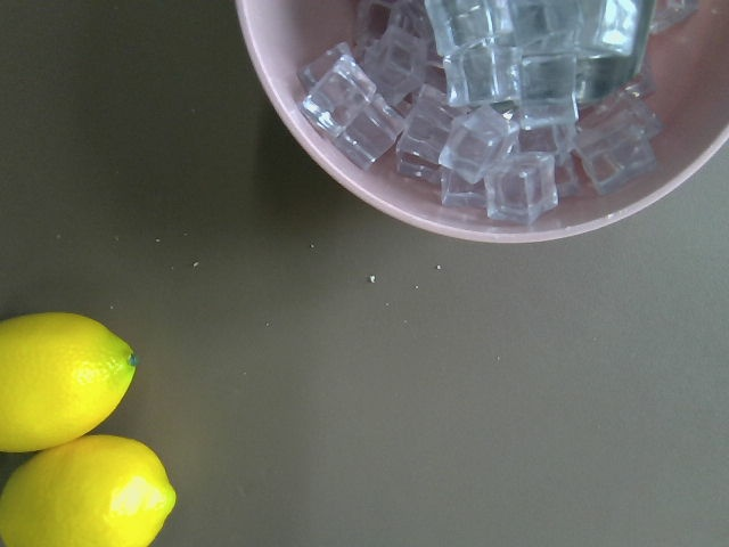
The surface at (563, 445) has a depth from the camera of 30.5 cm.
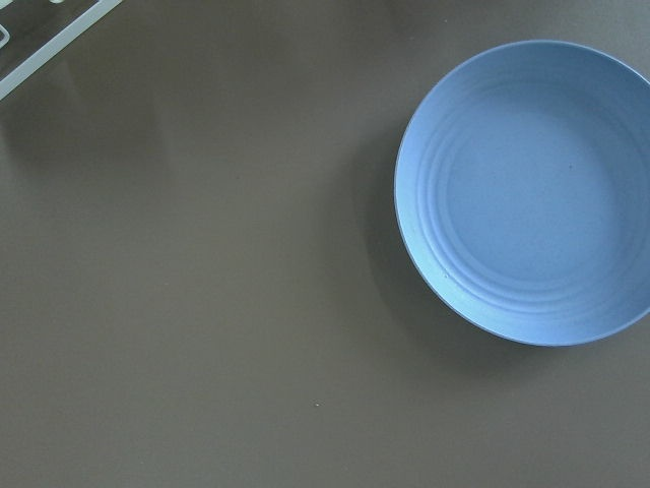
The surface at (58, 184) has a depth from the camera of 37.0 cm.
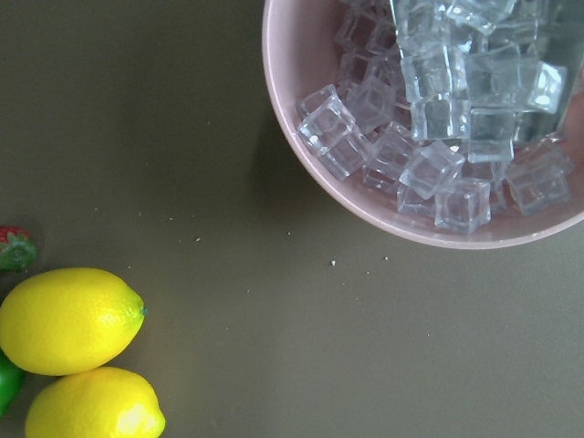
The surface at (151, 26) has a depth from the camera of 30.4 cm.
